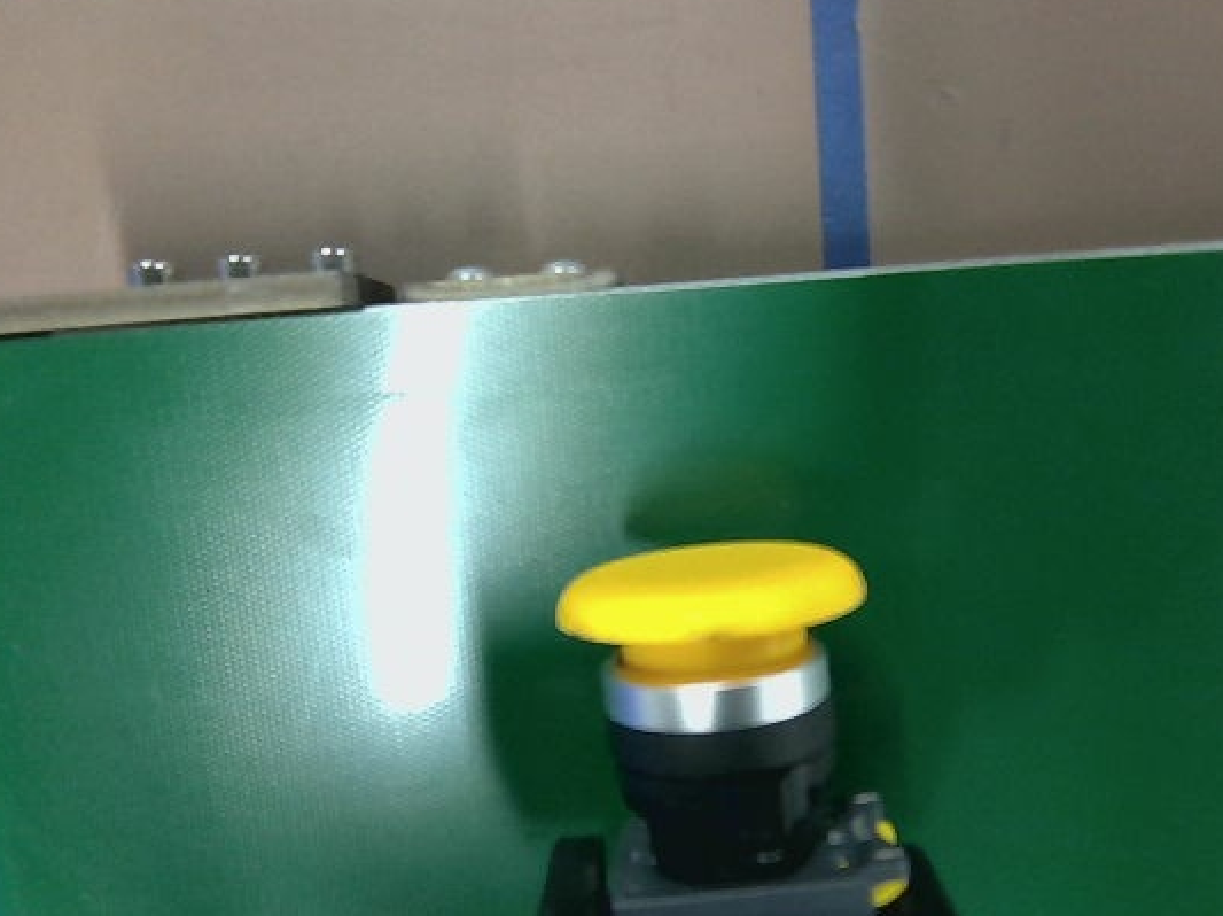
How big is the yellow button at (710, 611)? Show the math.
Real size ≈ 4.2 cm
Endpoints: (558, 624), (865, 598)
Size in pixels = sqrt((865 - 558)^2 + (624 - 598)^2) = 308 px
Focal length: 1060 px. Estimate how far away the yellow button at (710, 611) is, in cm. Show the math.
Distance = focal length * real size / size in pixels = 1060 * 4.2 / 308 = 14.5 cm
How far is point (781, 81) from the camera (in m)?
0.220
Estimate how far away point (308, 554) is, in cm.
16.8
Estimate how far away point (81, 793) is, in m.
0.173
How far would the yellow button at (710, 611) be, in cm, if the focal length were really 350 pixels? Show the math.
Distance = focal length * real size / size in pixels = 350 * 4.2 / 308 = 4.8 cm
